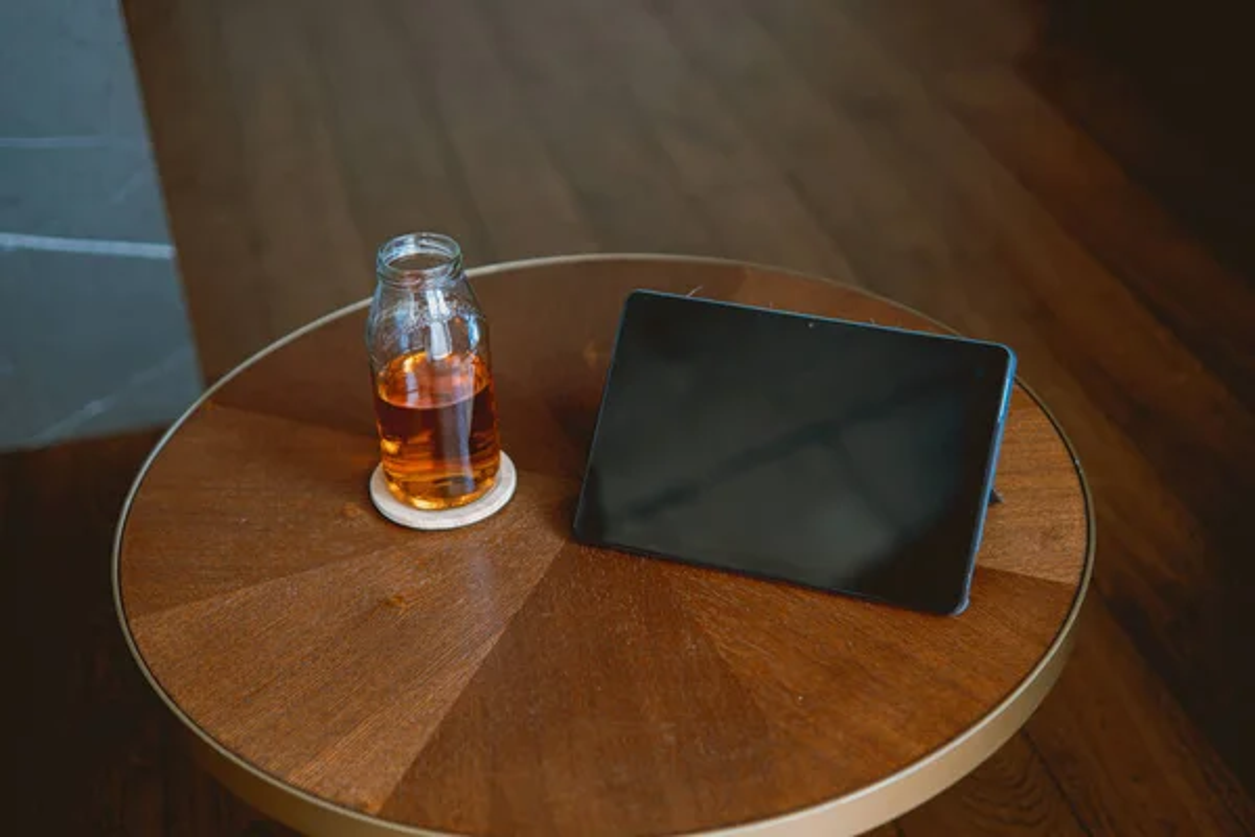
Could you tell me the width of the glass bottle, in m? Answer: 0.07
Need the glass bottle's length. Answer in m. Answer: 0.17
From the image, estimate how long the white round coaster really is. Answer in m. Answer: 0.09
Give me the longest visible dimension of the black tablet. Answer in m. Answer: 0.24
